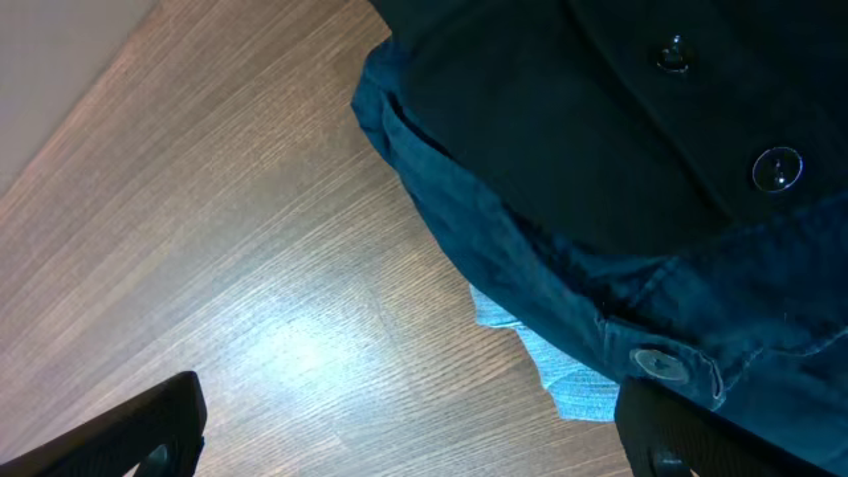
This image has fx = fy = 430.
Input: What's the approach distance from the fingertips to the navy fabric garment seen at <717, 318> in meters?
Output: roughly 0.035 meters
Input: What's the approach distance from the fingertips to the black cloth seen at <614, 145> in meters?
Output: roughly 0.057 meters
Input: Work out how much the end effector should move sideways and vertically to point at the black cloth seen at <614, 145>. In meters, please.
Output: right 0.058 meters and up 0.043 meters
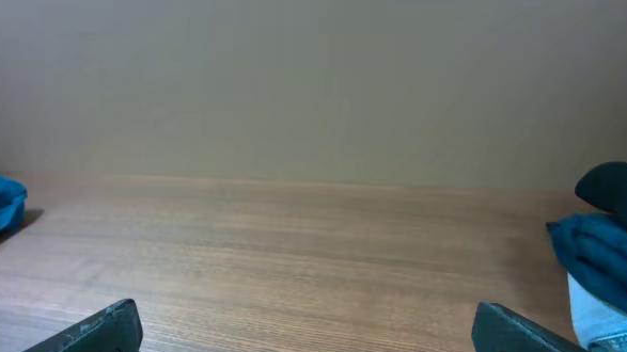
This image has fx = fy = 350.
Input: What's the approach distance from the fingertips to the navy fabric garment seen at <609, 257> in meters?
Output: roughly 0.169 meters
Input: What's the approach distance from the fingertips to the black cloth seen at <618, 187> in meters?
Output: roughly 0.233 meters
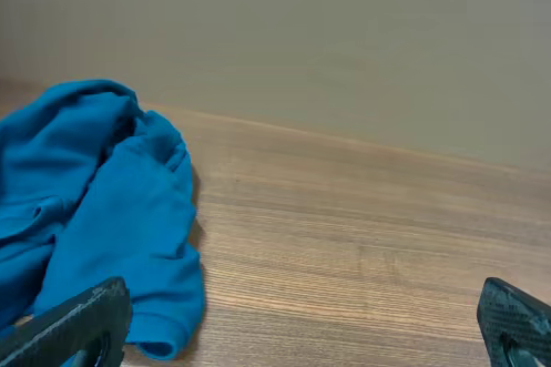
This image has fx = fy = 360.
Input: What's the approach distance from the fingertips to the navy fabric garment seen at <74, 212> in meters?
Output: roughly 0.179 meters
